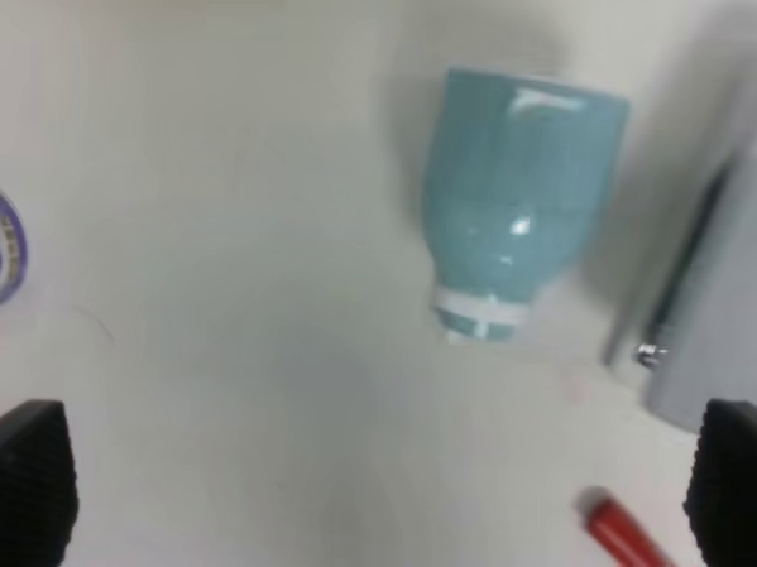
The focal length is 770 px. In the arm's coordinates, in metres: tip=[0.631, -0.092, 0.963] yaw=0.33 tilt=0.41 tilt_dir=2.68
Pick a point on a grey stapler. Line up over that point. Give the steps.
Grey stapler: pixel (723, 313)
Spot straight below the gripper: (485, 316)
Offset right in the image: about 0.069 m
Offset up in the image: about 0.005 m
Image right, in the arm's axes = (cos(yaw), sin(yaw)) = (cos(0.33), sin(0.33)) = (0.946, 0.324)
Image up, in the arm's axes = (-sin(yaw), cos(yaw)) = (-0.324, 0.946)
Move = offset right * image right + offset up * image up = 0.069 * (0.946, 0.324) + 0.005 * (-0.324, 0.946) = (0.064, 0.027) m
Goal = tip + move = (0.631, -0.092) + (0.064, 0.027) = (0.695, -0.065) m
Length of the move = sqrt(0.064^2 + 0.027^2) = 0.069 m
Lined up already (within 0.02 m)? 0.069 >= 0.02, so no
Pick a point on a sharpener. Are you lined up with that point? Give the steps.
Sharpener: pixel (516, 195)
Spot straight below the gripper: (485, 316)
Offset right in the image: about 0.010 m
Offset up in the image: about 0.039 m
Image right, in the arm's axes = (cos(yaw), sin(yaw)) = (cos(0.33), sin(0.33)) = (0.946, 0.324)
Image up, in the arm's axes = (-sin(yaw), cos(yaw)) = (-0.324, 0.946)
Move = offset right * image right + offset up * image up = 0.010 * (0.946, 0.324) + 0.039 * (-0.324, 0.946) = (-0.003, 0.040) m
Goal = tip + move = (0.631, -0.092) + (-0.003, 0.040) = (0.628, -0.052) m
Length of the move = sqrt((-0.003)^2 + 0.040^2) = 0.040 m
Lined up (within 0.02 m)? 0.040 >= 0.02, so no
